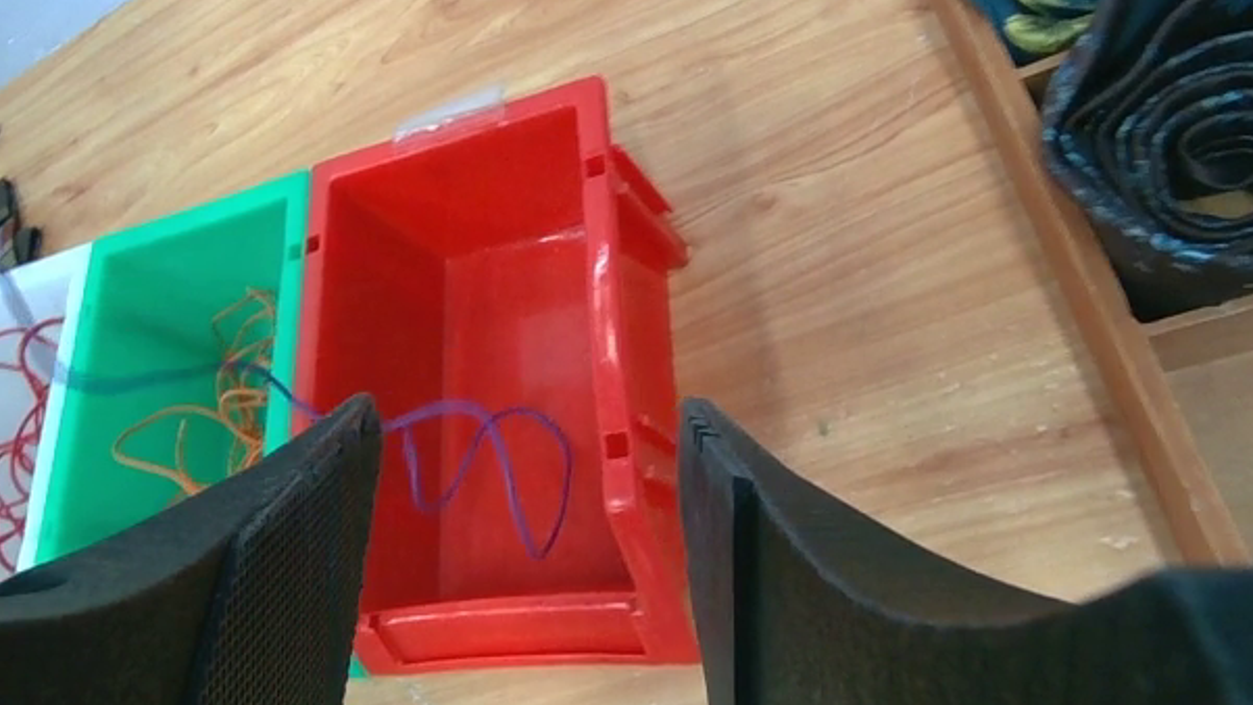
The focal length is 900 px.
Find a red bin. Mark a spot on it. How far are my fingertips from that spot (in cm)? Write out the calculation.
Where the fingertips would meet: at (531, 423), depth ≈ 14.9 cm
Red bin: at (493, 242), depth ≈ 37.8 cm
Forward = object depth − fingertip depth = 37.8 − 14.9 = 22.9 cm
Right of the fingertips ≈ -2.5 cm
Down from the fingertips ≈ -4.6 cm
Distance = √(forward² + right² + down²) = √(22.9² + (-2.5)² + (-4.6)²) = 23.5 cm
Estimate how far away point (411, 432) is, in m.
0.35
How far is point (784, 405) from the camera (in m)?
0.31
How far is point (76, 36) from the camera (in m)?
0.61
